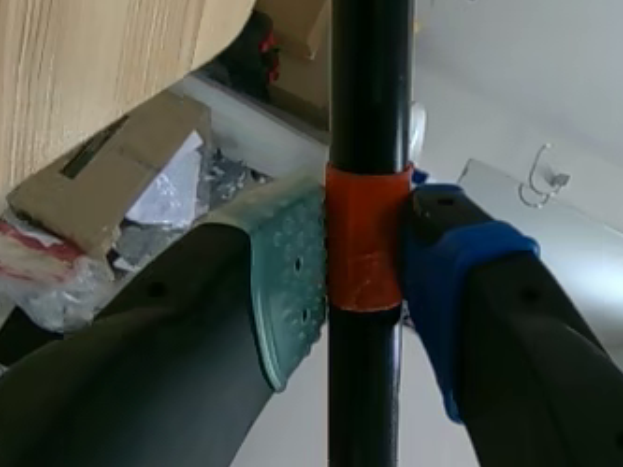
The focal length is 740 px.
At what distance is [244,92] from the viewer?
2.35m

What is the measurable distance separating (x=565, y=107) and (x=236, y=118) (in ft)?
3.36

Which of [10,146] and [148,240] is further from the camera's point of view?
[148,240]

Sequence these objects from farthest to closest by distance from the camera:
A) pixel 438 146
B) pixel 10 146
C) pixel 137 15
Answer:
1. pixel 438 146
2. pixel 137 15
3. pixel 10 146

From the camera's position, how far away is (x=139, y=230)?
2.03 metres

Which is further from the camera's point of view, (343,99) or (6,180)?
(6,180)

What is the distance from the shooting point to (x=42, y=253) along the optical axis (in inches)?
72.76

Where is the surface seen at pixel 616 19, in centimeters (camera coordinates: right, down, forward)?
(76.5, -54.1, 172.6)

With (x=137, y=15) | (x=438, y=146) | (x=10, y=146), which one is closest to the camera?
(x=10, y=146)

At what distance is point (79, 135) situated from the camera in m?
0.37

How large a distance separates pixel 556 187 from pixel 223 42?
2.11 m

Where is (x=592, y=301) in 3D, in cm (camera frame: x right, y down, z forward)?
(93.0, 23.1, 234.5)

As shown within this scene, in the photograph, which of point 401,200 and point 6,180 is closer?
point 401,200

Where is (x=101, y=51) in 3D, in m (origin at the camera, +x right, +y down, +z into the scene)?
(-0.095, -0.084, 0.349)

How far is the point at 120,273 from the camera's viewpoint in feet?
6.61

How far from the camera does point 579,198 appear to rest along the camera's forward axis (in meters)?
2.38

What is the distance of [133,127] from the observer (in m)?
1.97

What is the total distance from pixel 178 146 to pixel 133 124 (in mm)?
129

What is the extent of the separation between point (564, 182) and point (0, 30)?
2310 mm

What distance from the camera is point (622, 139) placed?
7.261ft

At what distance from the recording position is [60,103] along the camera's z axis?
0.34 m

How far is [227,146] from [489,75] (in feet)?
2.82

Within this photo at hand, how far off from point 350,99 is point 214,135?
2.14 meters
